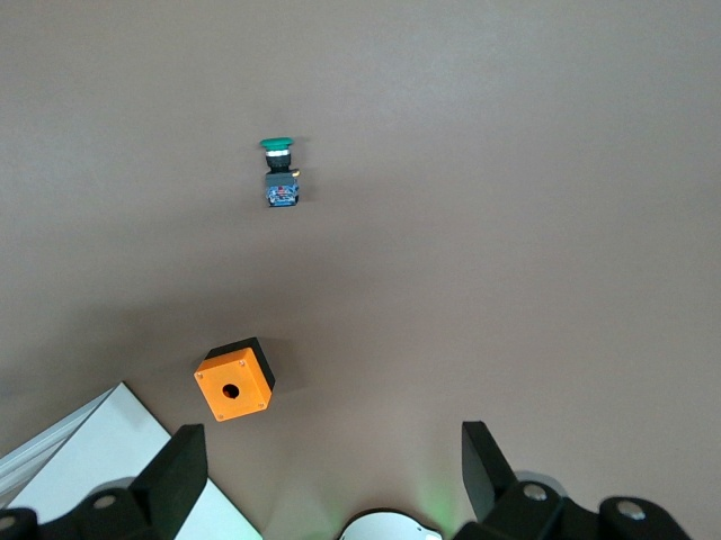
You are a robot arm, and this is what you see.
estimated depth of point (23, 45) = 0.490m
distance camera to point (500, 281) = 0.579m
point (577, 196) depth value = 0.543m
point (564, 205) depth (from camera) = 0.547m
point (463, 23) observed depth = 0.482m
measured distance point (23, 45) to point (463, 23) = 0.497m
